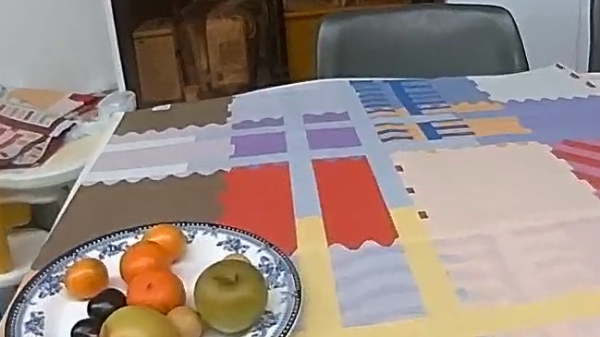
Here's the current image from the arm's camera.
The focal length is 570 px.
The span of the green apple @ (230,292) from edge to edge is 47 mm.
The vector from the green apple @ (230,292) to the blue-and-white plate @ (41,317) has a length of 152 mm.
The distance between the lens and the blue-and-white plate @ (41,317) is 390 mm.
